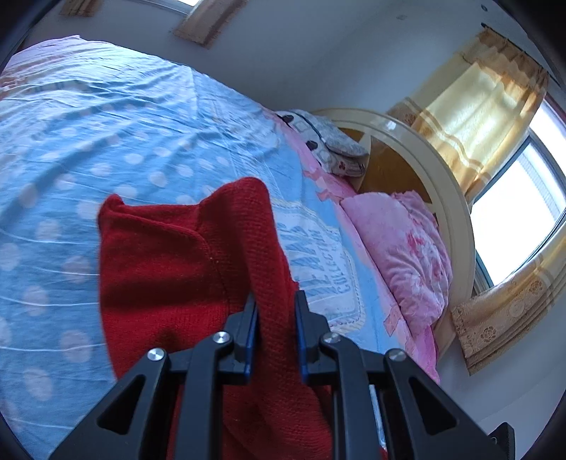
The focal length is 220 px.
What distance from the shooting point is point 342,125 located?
4.099 ft

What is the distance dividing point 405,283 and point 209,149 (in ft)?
2.148

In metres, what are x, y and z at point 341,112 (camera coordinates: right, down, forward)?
(0.461, -0.894, 1.264)

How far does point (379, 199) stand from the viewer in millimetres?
768

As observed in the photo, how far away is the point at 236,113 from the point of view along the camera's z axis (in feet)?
2.188

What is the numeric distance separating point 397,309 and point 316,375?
0.611 metres

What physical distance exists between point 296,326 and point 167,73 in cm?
89.2

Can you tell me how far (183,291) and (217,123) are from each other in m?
0.509

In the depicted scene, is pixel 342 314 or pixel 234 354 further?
pixel 342 314

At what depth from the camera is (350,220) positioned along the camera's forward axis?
713 millimetres

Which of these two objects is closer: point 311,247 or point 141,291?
point 141,291

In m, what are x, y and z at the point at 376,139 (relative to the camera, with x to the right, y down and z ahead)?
(0.598, -0.599, 1.080)

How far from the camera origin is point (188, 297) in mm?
140

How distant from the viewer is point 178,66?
2.202 ft

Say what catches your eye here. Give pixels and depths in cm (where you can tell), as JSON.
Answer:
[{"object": "bedspread", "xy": [88, 142]}, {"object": "cream headboard", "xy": [442, 184], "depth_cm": 80.0}, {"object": "grey patterned pillow", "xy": [329, 145], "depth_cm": 101.6}, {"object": "pink quilt", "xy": [400, 255], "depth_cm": 63.1}, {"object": "red garment", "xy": [170, 269], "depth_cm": 14.1}]

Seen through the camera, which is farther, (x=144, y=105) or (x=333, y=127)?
(x=333, y=127)

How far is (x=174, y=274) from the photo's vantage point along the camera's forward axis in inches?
5.52

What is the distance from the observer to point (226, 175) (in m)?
0.376
